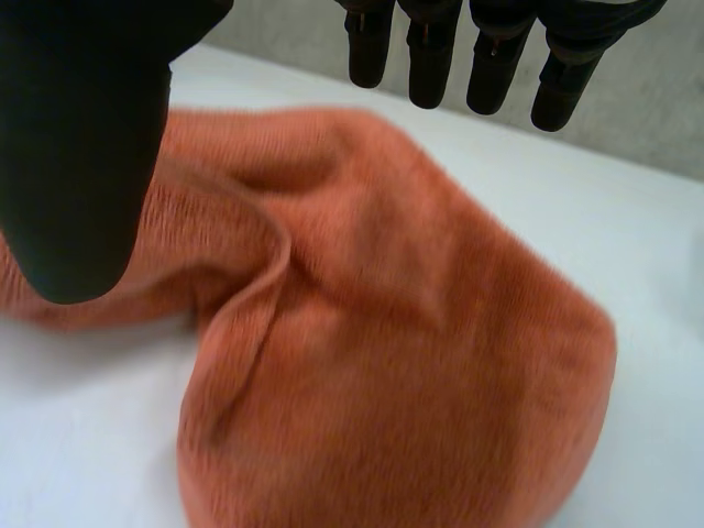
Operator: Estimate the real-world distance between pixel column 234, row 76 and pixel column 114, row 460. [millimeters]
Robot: about 607 millimeters
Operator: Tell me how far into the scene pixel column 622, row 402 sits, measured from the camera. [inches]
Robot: about 8.4 inches
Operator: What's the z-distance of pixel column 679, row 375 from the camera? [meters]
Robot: about 0.234 meters
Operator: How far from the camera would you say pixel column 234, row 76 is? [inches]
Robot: about 25.7 inches
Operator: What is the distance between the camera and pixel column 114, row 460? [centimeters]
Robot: about 17.0 centimeters
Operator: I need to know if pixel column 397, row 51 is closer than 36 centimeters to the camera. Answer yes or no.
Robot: no
